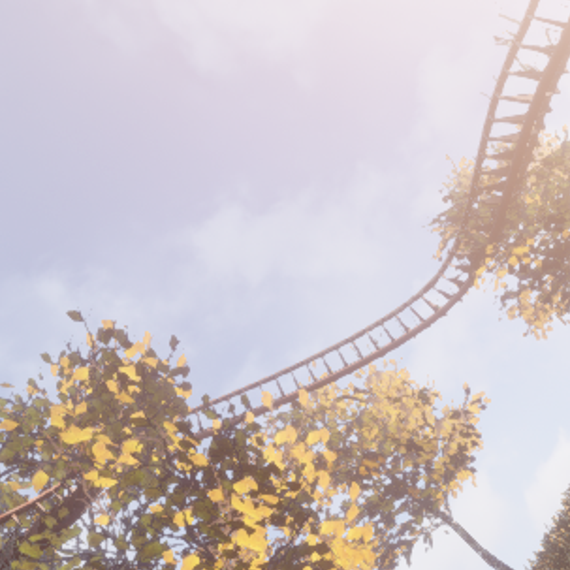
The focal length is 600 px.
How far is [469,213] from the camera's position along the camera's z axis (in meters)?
26.8

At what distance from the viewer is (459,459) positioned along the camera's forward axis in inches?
1151

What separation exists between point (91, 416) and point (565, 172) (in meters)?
23.1

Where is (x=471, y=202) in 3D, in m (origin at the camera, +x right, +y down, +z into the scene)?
(7.95, -3.65, 26.48)

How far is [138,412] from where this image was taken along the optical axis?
22.6 m

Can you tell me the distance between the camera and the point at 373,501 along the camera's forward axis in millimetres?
27984

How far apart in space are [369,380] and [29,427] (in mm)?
17329

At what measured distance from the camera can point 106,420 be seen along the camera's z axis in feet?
71.8

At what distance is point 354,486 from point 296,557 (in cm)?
456

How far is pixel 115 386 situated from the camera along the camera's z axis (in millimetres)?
22687

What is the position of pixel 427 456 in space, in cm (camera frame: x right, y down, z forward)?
(631, 767, 2798)

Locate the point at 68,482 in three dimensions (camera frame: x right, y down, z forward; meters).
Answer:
(-7.04, 6.31, 19.28)

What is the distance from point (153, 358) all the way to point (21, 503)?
6603mm

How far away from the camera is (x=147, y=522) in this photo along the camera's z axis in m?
16.5

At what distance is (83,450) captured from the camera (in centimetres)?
2055

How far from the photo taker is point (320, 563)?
19.1m

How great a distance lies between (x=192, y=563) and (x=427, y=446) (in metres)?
13.7
